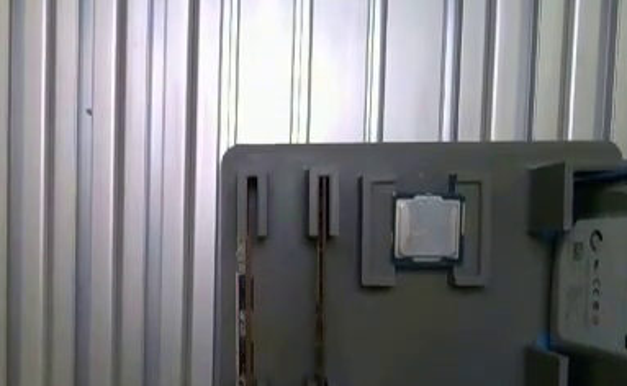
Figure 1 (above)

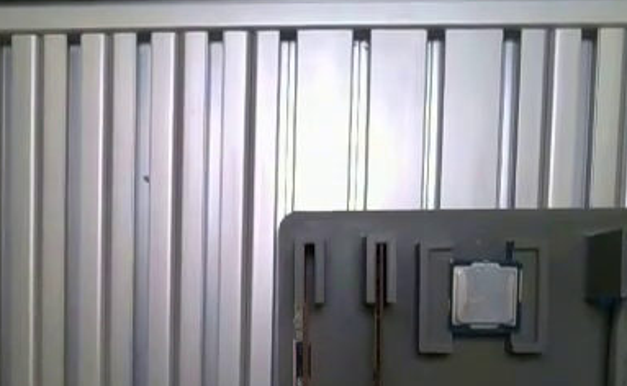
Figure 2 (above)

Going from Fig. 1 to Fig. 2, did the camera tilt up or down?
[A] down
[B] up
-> [B] up
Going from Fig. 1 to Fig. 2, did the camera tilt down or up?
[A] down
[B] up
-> [B] up
